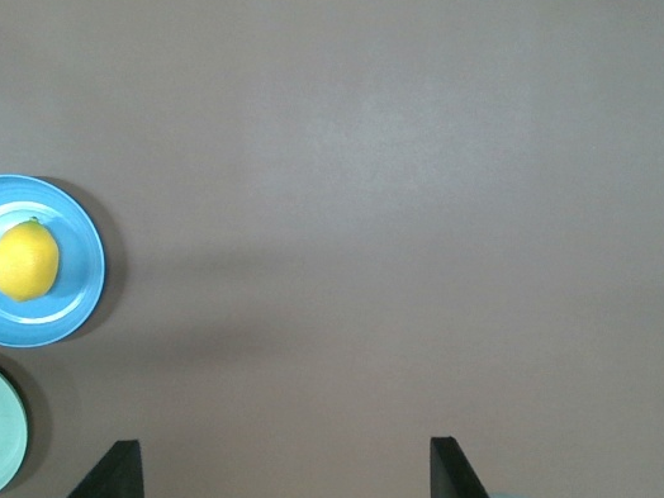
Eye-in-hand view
closer one? the yellow-orange lemon near (24, 260) / the spot at (615, 194) -> The yellow-orange lemon near (24, 260)
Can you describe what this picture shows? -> A gripper's two dark fingers are above a plain grey-brown surface, with a yellow lemon on a blue plate and part of a mint-green round object at the left edge.
Looking at this photo, what's the depth of the spot at (420, 141) in inches? -> ~22.6 inches
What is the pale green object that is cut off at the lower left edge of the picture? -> A round, mint-green dish or plate
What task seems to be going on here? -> The gripper seems to be moving over a table to pick up or place something, though it's not clear which.
